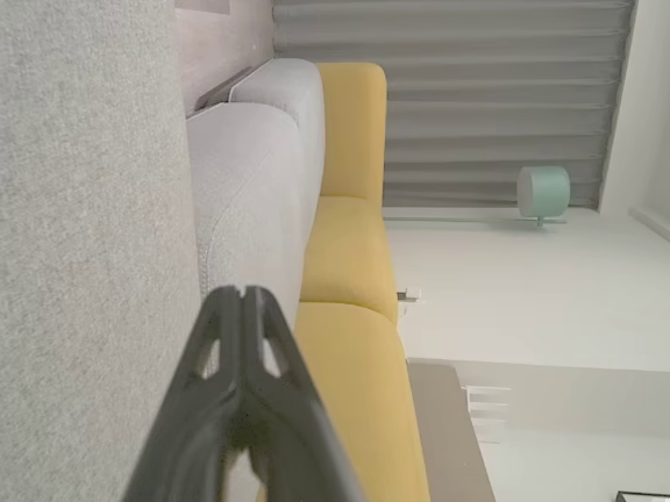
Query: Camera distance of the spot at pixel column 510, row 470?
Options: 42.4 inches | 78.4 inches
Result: 78.4 inches
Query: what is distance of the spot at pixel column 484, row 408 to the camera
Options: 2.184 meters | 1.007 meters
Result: 2.184 meters
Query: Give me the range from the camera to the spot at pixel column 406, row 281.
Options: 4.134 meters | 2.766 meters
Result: 2.766 meters
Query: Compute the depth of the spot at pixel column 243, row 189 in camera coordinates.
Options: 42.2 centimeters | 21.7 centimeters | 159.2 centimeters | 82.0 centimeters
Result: 82.0 centimeters
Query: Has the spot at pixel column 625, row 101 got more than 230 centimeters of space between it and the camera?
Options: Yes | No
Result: Yes
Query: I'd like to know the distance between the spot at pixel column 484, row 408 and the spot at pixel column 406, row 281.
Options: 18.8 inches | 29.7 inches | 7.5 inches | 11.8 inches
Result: 29.7 inches
